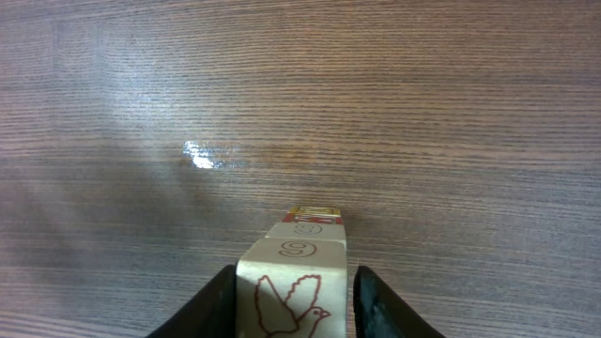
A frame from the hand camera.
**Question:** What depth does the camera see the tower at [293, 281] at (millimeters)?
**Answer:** About 80 millimeters

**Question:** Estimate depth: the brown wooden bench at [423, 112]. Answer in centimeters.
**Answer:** About 19.2 centimeters

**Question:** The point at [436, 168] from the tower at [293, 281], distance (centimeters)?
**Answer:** About 14.5 centimeters

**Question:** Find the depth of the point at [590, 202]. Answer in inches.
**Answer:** About 7.1 inches

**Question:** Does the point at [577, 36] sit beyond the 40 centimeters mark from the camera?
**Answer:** No

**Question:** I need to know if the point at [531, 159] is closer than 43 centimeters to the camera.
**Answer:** Yes

